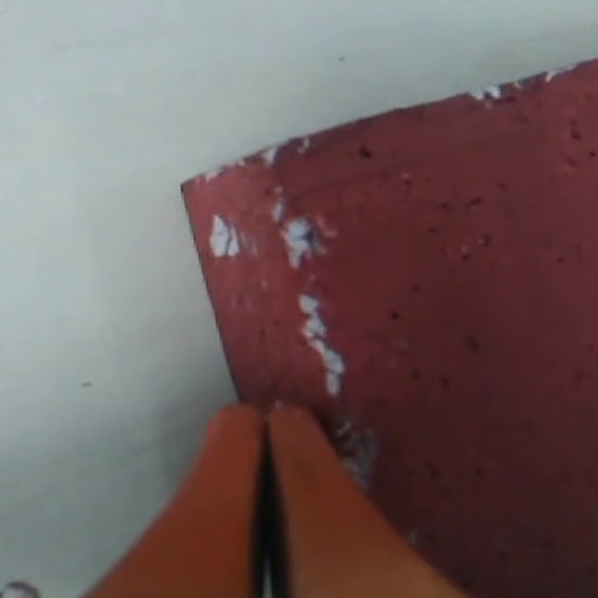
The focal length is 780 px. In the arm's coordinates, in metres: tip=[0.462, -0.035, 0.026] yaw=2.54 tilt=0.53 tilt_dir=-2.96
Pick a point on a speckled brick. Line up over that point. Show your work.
Speckled brick: at (509, 282)
Where the gripper would land: (193, 421)
Offset right in the image ≈ 0.033 m
Offset up in the image ≈ 0.028 m
Image right, in the arm's axes = (cos(yaw), sin(yaw)) = (cos(2.54), sin(2.54)) = (-0.824, 0.566)
Image up, in the arm's axes = (-sin(yaw), cos(yaw)) = (-0.566, -0.824)
Move = offset right × image right + offset up × image up = 0.033 × (-0.824, 0.566) + 0.028 × (-0.566, -0.824) = (-0.043, -0.004) m
New position = tip + move = (0.462, -0.035) + (-0.043, -0.004) = (0.419, -0.039) m
Distance to move = √((-0.043)² + (-0.004)²) = 0.043 m
Already lined up (within 0.02 m)? 0.043 ≥ 0.02, so no
